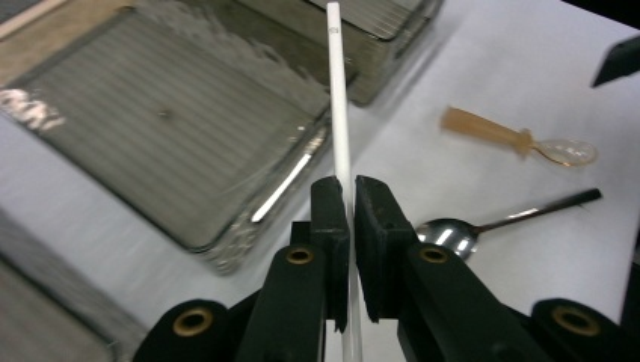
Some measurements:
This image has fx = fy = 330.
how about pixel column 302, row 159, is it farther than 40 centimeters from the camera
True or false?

False.

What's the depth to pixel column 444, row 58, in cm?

33.3 centimeters.

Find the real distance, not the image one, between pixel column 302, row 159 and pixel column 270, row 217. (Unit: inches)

2.3 inches.

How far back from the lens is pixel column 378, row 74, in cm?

25.9 centimeters.

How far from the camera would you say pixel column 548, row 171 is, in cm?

28.3 centimeters.

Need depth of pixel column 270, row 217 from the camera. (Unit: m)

0.233 meters.

